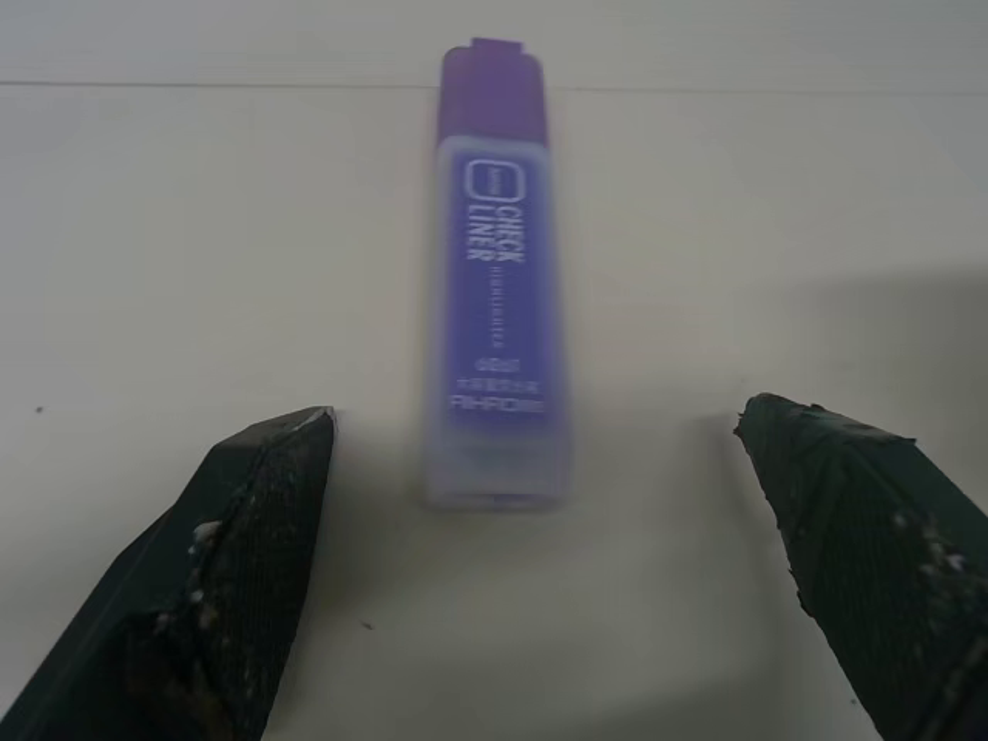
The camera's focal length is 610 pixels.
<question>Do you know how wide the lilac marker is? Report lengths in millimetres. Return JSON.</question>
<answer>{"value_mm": 20}</answer>
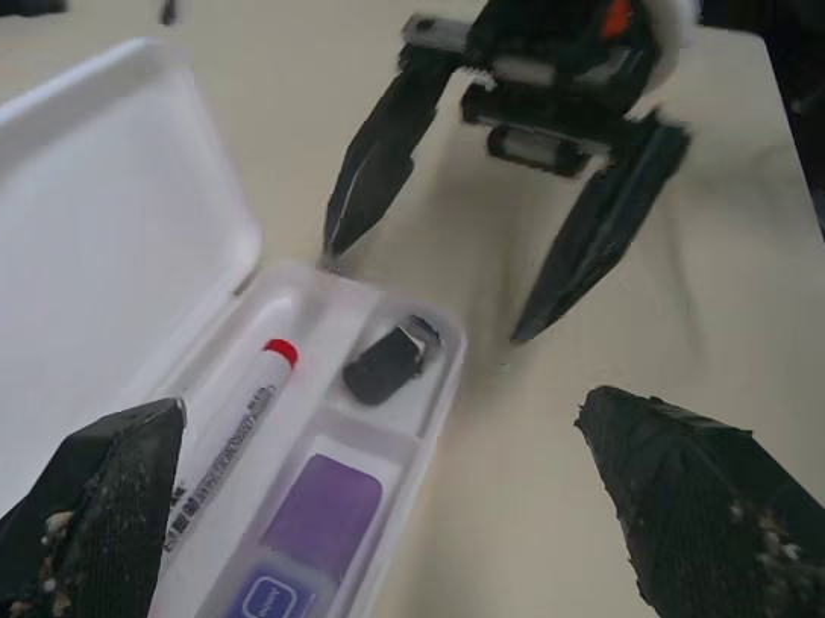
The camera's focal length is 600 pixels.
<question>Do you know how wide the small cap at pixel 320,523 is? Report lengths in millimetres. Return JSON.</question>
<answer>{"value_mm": 25}</answer>
